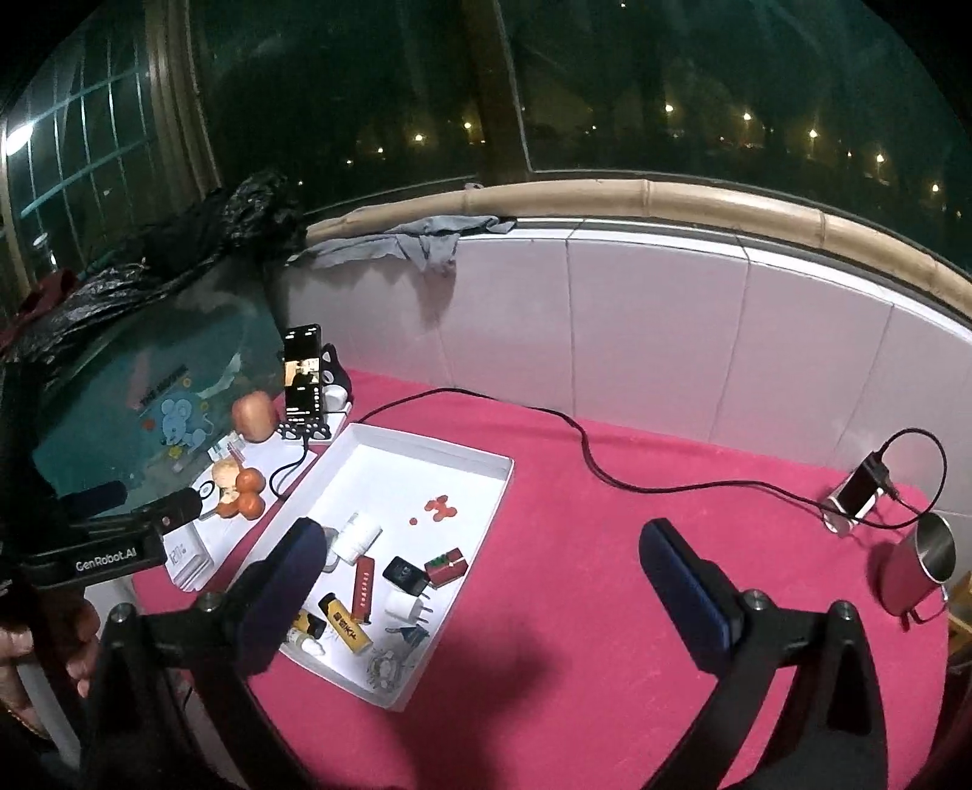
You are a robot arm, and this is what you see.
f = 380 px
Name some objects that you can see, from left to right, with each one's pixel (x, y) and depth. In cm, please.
red apple: [255, 417], 54.8 cm
black smartphone: [302, 344], 53.8 cm
white plastic bottle: [302, 641], 30.3 cm
yellow lighter: [336, 613], 33.4 cm
white plastic bottle: [360, 531], 38.8 cm
white cardboard tray: [429, 498], 45.0 cm
gray cloth: [430, 243], 43.1 cm

